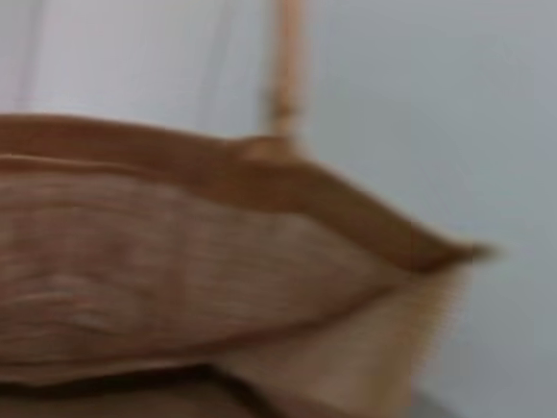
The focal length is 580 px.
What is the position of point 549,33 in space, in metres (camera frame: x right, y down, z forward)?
(0.141, -0.091, 0.302)

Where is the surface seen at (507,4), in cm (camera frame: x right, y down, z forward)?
(12.4, -11.1, 31.4)

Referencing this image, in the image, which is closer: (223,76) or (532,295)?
(532,295)

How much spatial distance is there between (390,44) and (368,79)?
26 mm

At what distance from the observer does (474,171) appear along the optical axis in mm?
329

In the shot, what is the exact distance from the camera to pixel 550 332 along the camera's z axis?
0.31 meters

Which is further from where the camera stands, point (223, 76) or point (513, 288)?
point (223, 76)

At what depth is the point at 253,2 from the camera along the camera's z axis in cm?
46.7

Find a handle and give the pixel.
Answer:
[288, 62]

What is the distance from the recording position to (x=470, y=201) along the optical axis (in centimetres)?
33.3

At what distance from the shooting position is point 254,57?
0.47m

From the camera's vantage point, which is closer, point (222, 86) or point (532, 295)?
point (532, 295)

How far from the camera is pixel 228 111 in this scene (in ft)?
1.64

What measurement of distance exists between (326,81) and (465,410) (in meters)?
0.23

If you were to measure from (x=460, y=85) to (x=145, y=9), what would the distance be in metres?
0.34

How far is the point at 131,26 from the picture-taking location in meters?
0.57

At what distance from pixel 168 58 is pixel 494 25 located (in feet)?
1.04

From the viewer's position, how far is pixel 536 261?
31.2cm
